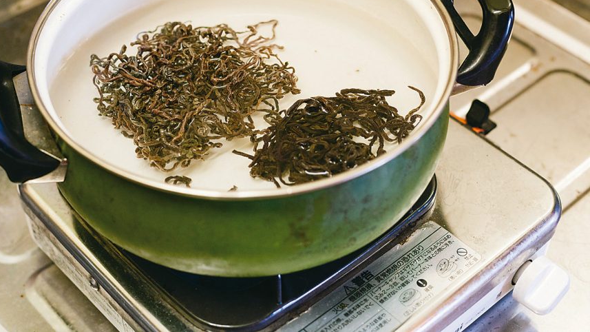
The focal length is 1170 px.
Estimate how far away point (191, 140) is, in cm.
71.5
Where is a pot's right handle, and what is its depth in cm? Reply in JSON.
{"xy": [492, 18], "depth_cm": 68.4}
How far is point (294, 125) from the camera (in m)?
0.698
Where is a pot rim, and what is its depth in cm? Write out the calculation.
Location: (253, 193)
Edge pixels: (27, 63), (456, 70)
Apparent size = sqrt((456 - 27)^2 + (70 - 63)^2) = 429 px
Actual size ≈ 23.4 cm
Depth = focal length * actual size / apparent size = 1170 * 23.4 / 429 = 63.8 cm
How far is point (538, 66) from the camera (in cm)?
95.4
